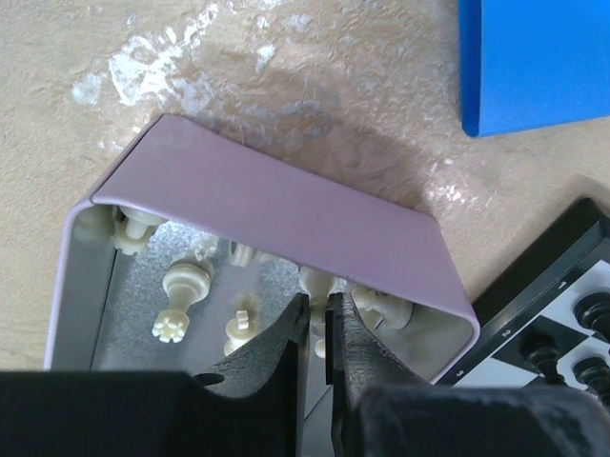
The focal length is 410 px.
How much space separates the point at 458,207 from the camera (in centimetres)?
14.9

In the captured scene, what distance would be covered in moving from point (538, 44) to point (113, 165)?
110 millimetres

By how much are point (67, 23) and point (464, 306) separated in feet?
0.447

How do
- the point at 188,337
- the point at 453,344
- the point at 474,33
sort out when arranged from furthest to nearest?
the point at 188,337 > the point at 453,344 > the point at 474,33

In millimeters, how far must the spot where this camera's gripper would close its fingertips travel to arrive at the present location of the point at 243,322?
44

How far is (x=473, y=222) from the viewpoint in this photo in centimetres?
15.3

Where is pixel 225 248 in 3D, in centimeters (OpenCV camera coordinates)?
(-3.0, 0.8, 16.1)

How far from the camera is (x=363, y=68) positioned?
12.2cm

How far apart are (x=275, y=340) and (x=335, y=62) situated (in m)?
0.081

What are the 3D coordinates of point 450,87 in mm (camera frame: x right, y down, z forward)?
(45, -44, 124)

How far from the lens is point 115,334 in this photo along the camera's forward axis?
0.192 m

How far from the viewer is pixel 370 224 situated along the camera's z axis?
0.125 metres

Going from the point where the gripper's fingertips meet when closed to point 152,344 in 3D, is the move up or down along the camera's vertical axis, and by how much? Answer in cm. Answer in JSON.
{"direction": "down", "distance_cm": 2.7}

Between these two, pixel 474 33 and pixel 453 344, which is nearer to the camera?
pixel 474 33

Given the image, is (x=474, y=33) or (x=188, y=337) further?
(x=188, y=337)

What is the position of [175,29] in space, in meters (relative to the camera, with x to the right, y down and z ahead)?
(-0.036, -0.056, 0.119)

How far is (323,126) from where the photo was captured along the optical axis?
0.437ft

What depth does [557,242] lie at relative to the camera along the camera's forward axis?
14.7cm

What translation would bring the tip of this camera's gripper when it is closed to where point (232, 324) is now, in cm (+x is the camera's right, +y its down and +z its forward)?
(-3.8, 1.4, 3.0)

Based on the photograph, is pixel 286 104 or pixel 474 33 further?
pixel 286 104

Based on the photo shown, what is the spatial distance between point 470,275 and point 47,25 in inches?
6.59

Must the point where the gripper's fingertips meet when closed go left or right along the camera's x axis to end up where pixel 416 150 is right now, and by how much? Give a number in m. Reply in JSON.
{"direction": "right", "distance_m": 0.030}

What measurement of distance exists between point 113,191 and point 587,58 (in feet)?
0.398

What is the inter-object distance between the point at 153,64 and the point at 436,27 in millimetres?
83

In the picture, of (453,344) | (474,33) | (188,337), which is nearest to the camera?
(474,33)

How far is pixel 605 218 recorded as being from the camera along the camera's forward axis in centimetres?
13.4

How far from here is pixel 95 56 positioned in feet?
0.407
